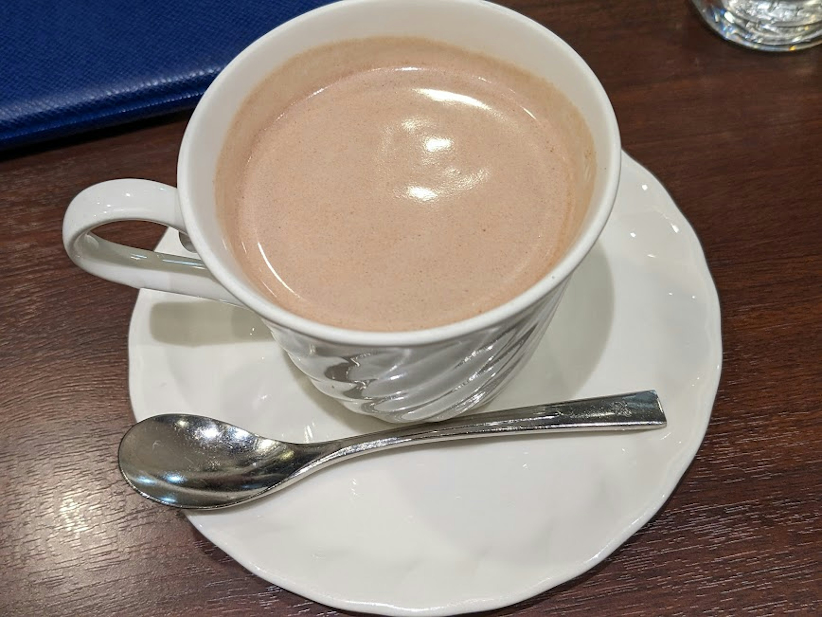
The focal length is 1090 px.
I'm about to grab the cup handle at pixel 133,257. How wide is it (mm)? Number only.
24

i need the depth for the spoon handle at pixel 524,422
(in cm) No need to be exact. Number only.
25

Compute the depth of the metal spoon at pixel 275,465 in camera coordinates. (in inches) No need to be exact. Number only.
10

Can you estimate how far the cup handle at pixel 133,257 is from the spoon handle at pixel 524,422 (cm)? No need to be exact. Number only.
9

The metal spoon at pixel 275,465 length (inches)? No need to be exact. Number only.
5

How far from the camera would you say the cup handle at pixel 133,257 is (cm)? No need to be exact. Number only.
24

